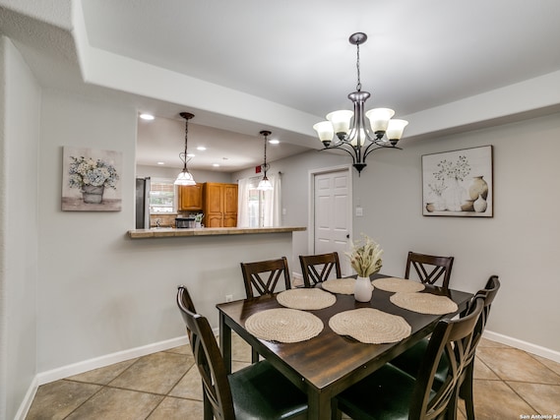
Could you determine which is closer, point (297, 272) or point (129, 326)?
point (129, 326)

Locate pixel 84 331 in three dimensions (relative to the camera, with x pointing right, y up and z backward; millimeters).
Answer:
(-1560, -976, -2203)

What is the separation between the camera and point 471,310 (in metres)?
1.23

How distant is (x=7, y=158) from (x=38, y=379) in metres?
1.66

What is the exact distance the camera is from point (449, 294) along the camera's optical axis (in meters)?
1.86

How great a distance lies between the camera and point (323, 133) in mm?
1987

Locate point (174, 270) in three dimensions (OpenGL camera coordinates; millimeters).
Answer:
(-988, -577, -2570)

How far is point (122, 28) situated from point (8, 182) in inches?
44.3

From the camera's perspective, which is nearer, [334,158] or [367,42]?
[367,42]

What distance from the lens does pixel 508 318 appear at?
2.58 m

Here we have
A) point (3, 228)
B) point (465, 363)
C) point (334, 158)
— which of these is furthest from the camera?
point (334, 158)

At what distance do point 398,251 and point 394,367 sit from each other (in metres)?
2.27

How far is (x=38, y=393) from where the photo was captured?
76.2 inches

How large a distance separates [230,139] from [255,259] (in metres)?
2.11

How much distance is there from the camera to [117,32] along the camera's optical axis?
1781mm

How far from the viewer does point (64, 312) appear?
214 cm

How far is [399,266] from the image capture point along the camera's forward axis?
3.48 metres

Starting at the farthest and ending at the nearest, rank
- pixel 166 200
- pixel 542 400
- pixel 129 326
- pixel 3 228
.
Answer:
pixel 166 200, pixel 129 326, pixel 542 400, pixel 3 228

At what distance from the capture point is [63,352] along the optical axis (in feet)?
7.00

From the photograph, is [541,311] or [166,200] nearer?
[541,311]

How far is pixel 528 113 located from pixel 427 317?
2.17 meters

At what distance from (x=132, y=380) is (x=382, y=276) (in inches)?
85.6

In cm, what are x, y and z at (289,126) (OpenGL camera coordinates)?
(12, 92, -295)
